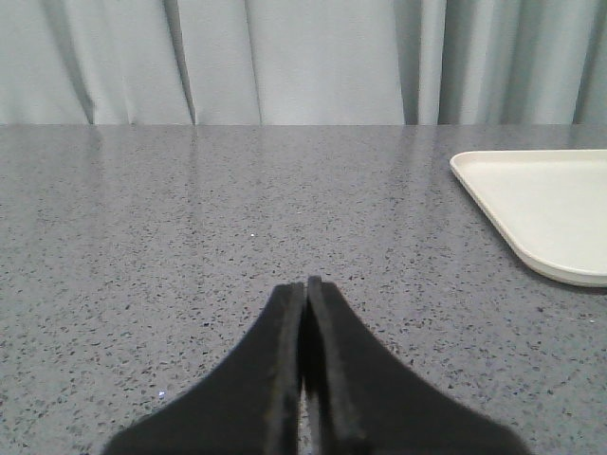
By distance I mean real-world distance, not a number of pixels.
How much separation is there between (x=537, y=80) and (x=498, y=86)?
46 mm

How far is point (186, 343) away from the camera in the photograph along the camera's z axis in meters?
0.227

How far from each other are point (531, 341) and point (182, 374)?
164 millimetres

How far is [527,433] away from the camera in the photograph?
0.584ft

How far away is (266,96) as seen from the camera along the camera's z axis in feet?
1.959

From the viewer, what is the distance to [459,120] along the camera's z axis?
619mm

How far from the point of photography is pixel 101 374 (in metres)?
0.209

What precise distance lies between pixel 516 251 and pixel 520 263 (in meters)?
0.011

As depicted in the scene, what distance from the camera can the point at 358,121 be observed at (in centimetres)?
60.8

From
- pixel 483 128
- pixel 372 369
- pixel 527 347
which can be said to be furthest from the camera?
pixel 483 128

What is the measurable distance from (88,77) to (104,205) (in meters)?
0.283

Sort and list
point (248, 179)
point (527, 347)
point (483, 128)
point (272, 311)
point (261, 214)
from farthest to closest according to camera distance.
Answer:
point (483, 128) → point (248, 179) → point (261, 214) → point (527, 347) → point (272, 311)

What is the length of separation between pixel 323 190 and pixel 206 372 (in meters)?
0.224

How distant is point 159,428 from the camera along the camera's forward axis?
60mm

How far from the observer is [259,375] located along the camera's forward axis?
7.4 centimetres

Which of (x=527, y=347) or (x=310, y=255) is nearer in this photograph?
(x=527, y=347)

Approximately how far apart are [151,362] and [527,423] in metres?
0.161

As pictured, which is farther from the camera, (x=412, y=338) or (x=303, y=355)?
(x=412, y=338)

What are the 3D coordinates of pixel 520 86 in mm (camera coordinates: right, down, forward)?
(281, -156, 609)

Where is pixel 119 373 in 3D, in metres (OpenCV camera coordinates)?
(-0.083, 0.075, 0.210)

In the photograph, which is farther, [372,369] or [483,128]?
[483,128]

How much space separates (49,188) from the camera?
1.364 feet

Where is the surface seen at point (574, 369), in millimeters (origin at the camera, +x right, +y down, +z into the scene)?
(120, 72, 208)
